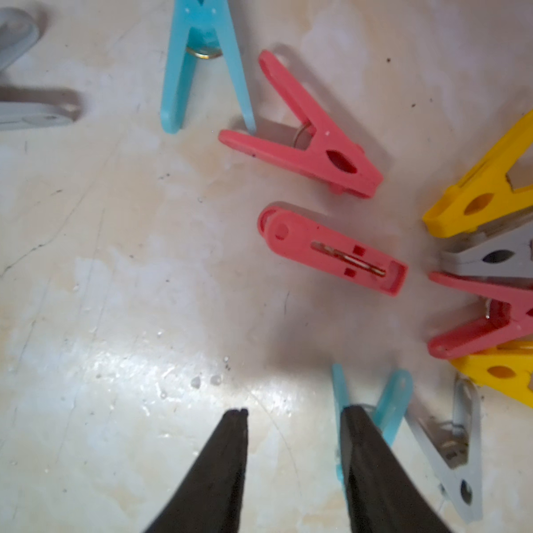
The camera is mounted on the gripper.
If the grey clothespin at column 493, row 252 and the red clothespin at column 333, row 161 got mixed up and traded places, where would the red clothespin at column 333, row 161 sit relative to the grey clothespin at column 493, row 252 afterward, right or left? right
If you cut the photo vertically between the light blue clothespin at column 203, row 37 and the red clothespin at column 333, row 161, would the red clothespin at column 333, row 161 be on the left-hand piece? no
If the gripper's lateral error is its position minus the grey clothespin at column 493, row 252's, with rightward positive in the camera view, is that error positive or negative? negative
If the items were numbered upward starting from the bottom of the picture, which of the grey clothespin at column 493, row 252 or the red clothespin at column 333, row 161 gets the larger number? the red clothespin
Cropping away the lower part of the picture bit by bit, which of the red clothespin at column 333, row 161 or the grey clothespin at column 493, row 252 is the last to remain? the red clothespin
